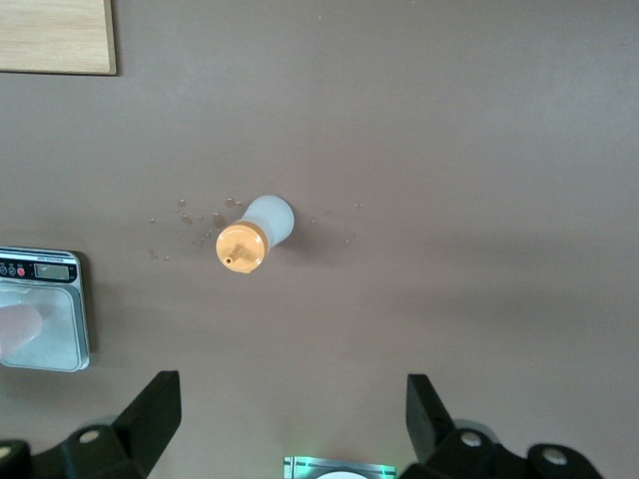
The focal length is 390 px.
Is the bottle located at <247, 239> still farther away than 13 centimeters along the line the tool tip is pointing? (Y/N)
Y
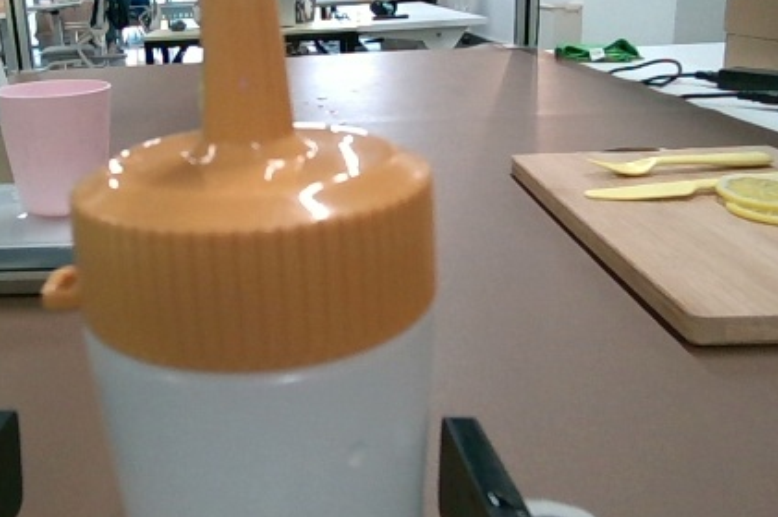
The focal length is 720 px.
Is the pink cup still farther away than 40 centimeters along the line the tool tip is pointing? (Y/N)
N
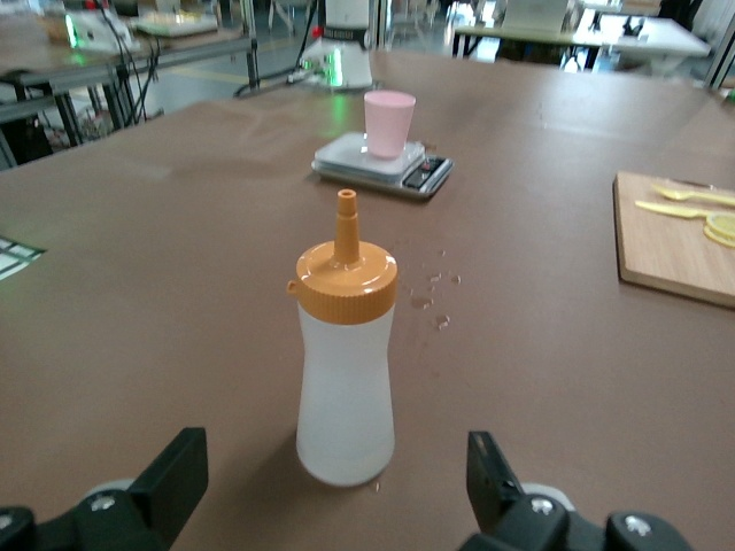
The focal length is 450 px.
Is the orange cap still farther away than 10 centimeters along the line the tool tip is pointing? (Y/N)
N
